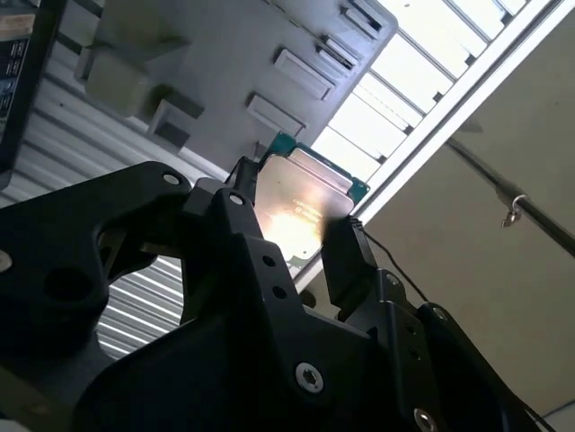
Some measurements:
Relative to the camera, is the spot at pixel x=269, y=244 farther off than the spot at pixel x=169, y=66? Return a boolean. false
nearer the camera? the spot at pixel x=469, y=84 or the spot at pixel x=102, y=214 the spot at pixel x=102, y=214
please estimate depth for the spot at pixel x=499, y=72 approx. 327 mm
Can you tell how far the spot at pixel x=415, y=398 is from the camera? approx. 70 mm
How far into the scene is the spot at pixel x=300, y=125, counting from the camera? approx. 342 mm
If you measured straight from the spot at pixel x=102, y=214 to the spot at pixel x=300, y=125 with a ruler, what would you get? approx. 282 mm
